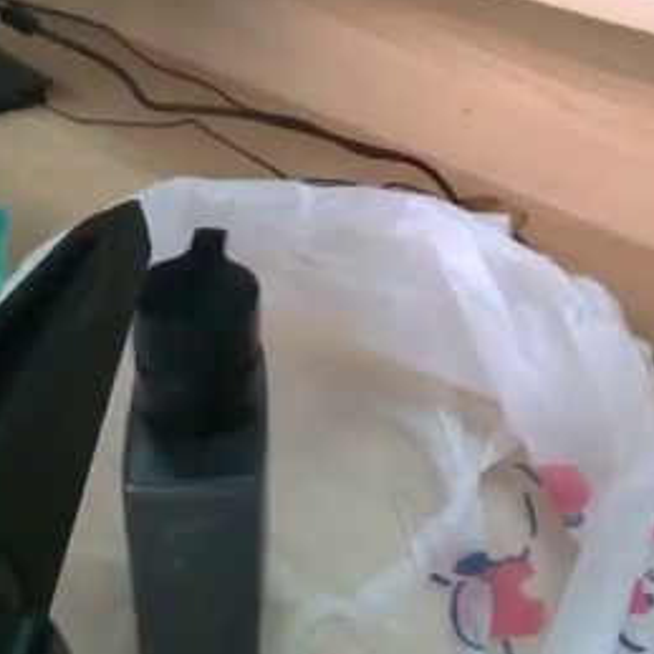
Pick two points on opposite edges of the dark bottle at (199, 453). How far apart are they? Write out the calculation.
Physical span ≈ 2.7 cm
Edge pixels: (127, 453), (263, 453)
Span in pixels = 263 - 127 = 136 px
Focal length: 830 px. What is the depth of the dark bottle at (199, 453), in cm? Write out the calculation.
Depth = focal length × physical span / span in pixels = 830 × 2.7 / 136 = 16.5 cm
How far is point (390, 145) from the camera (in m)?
0.60
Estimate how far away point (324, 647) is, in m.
0.25
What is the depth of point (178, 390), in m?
0.16
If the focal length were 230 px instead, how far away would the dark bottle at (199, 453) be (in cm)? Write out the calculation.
Depth = focal length × physical span / span in pixels = 230 × 2.7 / 136 = 4.6 cm
